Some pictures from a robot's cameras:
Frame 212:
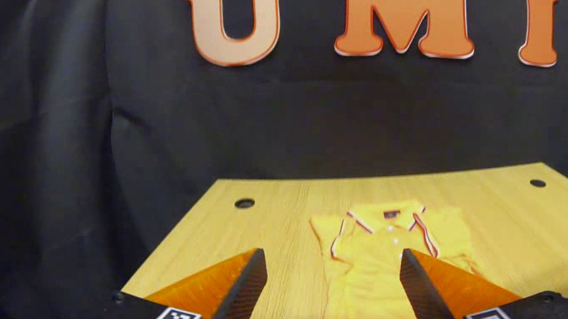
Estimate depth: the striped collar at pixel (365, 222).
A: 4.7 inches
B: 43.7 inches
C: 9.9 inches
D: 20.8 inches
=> D
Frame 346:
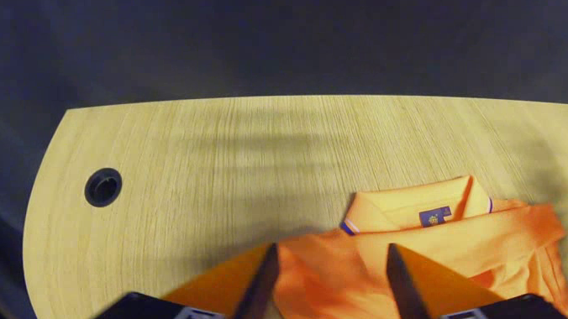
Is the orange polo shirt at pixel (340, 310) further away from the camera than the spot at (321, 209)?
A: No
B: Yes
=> A
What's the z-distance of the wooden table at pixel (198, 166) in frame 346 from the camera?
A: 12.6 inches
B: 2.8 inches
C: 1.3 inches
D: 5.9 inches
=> A
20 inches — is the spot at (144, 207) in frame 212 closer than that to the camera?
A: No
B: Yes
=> A
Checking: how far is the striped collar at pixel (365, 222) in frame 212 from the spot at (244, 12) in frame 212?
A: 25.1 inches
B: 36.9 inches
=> A
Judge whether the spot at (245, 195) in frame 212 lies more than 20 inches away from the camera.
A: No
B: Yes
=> B
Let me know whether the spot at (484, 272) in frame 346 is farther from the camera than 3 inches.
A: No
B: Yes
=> B
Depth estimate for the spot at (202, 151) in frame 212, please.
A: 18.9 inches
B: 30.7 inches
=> B
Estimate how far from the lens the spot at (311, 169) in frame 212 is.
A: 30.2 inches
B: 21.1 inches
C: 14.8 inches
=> A
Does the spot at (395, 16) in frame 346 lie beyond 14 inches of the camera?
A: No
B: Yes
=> A
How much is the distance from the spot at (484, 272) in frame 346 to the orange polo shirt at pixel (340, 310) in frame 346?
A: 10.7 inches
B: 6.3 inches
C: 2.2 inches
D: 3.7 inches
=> B
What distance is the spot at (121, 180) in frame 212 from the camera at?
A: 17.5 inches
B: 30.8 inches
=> B
